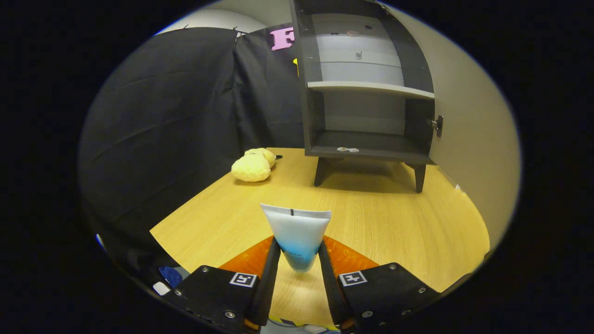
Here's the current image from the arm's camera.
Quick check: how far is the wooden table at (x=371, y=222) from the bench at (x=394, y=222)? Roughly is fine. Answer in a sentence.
The actual distance between the wooden table at (x=371, y=222) and the bench at (x=394, y=222) is close to 6 centimetres.
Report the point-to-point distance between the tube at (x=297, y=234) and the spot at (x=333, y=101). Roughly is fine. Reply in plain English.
Straight-line distance, the tube at (x=297, y=234) to the spot at (x=333, y=101): 57 centimetres.
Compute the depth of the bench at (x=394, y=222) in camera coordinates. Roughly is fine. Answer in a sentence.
The bench at (x=394, y=222) appears at a camera distance of 27 centimetres.
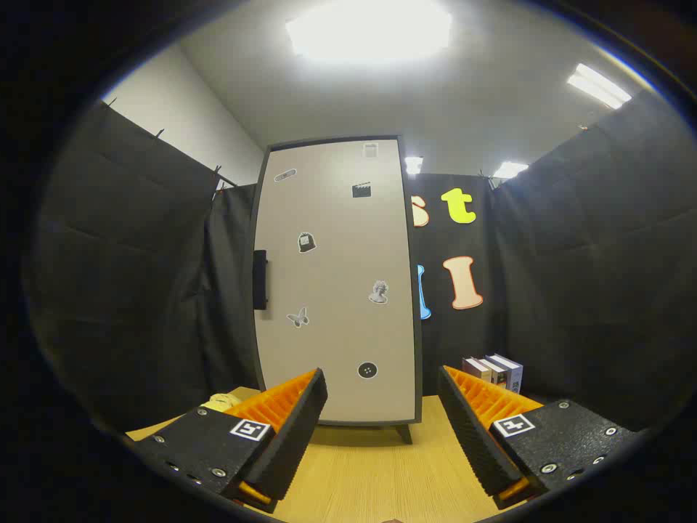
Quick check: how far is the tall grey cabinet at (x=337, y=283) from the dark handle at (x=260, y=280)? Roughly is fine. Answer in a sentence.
The actual distance between the tall grey cabinet at (x=337, y=283) and the dark handle at (x=260, y=280) is close to 17 centimetres.
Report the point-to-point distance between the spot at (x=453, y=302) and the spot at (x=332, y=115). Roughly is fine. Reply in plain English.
Straight-line distance, the spot at (x=453, y=302) to the spot at (x=332, y=115): 234 centimetres.
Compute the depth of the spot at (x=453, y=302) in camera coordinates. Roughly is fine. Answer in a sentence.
The spot at (x=453, y=302) appears at a camera distance of 120 centimetres.
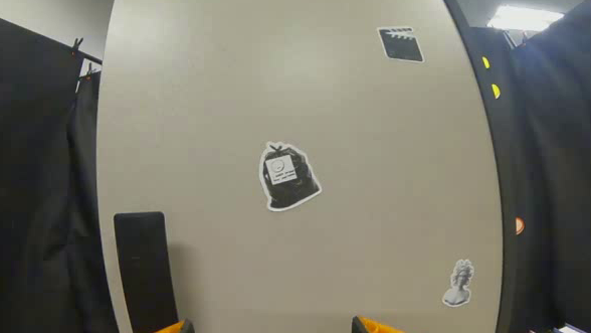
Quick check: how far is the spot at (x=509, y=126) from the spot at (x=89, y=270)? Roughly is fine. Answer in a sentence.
The actual distance between the spot at (x=509, y=126) and the spot at (x=89, y=270) is close to 155 centimetres.
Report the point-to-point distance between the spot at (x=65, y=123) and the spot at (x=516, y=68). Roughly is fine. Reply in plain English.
Straight-line distance, the spot at (x=65, y=123) to the spot at (x=516, y=68): 178 centimetres.
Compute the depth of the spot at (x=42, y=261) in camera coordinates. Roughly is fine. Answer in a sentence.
The spot at (x=42, y=261) appears at a camera distance of 74 centimetres.
